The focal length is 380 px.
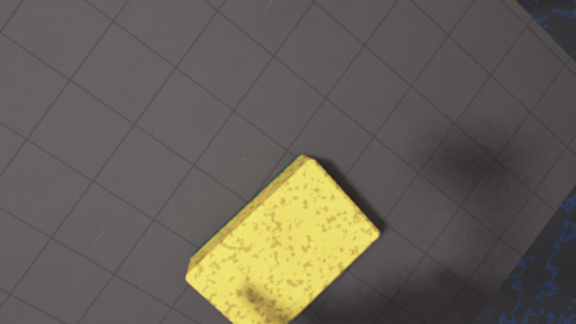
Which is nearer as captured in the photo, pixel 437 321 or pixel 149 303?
pixel 149 303

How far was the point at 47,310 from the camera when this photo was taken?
241 mm

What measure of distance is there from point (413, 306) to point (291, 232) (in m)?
0.130

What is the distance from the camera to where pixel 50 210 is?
0.235 m

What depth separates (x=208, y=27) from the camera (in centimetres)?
23.8

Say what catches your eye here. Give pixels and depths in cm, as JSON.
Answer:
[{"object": "sponge", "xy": [280, 250], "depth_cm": 22.3}]

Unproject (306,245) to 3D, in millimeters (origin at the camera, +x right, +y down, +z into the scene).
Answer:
(11, 50, 225)

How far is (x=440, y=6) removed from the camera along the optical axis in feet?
0.855

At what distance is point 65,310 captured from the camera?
24.3 centimetres

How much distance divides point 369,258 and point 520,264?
0.957 metres

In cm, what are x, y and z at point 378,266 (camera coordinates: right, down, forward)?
(6.6, 7.7, 27.5)

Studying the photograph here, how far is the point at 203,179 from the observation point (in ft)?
0.812

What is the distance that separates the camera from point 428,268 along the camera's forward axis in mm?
282

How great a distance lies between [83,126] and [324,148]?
15.2cm

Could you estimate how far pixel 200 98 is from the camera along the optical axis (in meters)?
0.242

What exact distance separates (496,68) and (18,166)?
321 millimetres
